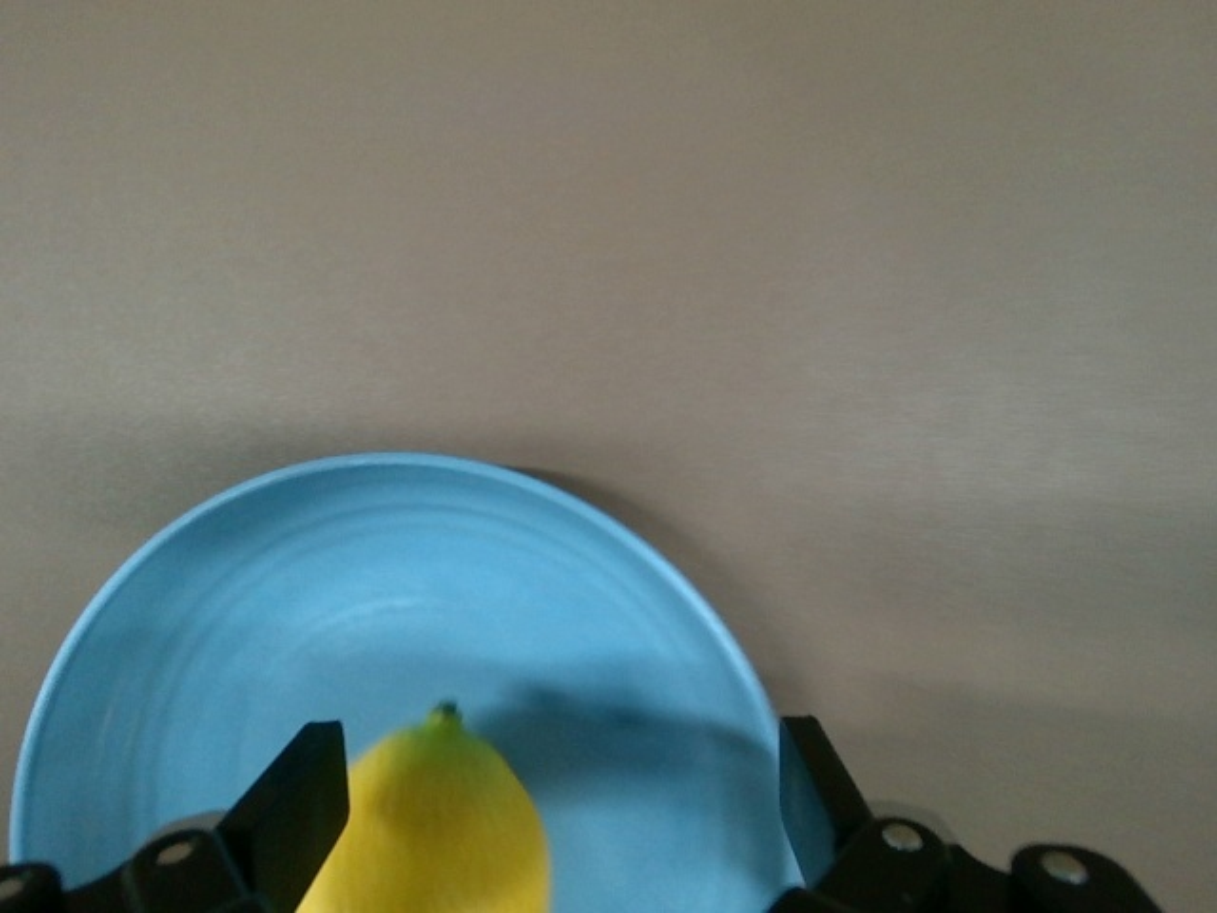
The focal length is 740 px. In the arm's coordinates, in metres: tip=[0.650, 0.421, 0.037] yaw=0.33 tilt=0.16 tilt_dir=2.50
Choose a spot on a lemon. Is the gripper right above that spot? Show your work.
Lemon: at (445, 835)
Spot straight below the gripper: (579, 693)
Offset right in the image ~ -0.026 m
Offset up in the image ~ -0.024 m
Image right, in the arm's axes = (cos(yaw), sin(yaw)) = (cos(0.33), sin(0.33)) = (0.946, 0.324)
Image up, in the arm's axes = (-sin(yaw), cos(yaw)) = (-0.324, 0.946)
Move = offset right * image right + offset up * image up = -0.026 * (0.946, 0.324) + (-0.024) * (-0.324, 0.946) = (-0.017, -0.031) m
Goal = tip + move = (0.650, 0.421) + (-0.017, -0.031) = (0.633, 0.390) m
Distance to move = sqrt((-0.017)**2 + (-0.031)**2) = 0.035 m
Lined up (within 0.02 m)? 0.035 >= 0.02, so no
